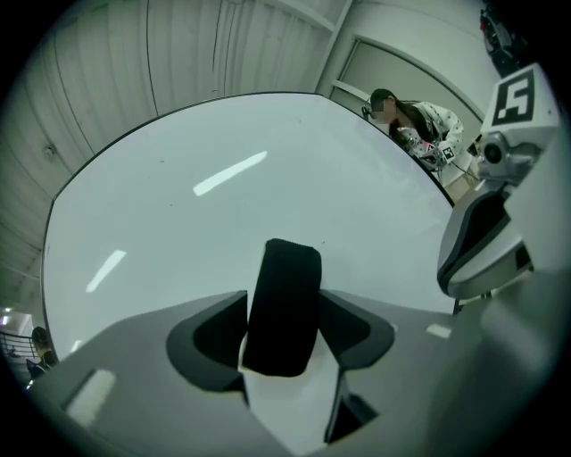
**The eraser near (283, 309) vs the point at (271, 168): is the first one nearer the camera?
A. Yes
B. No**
A.

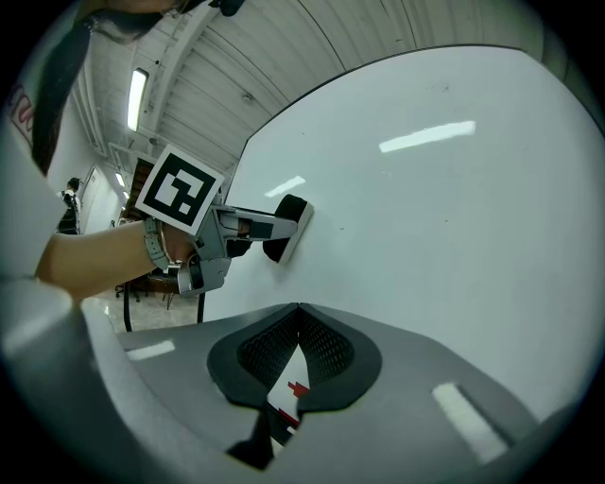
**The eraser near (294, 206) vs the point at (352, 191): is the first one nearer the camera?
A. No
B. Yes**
A.

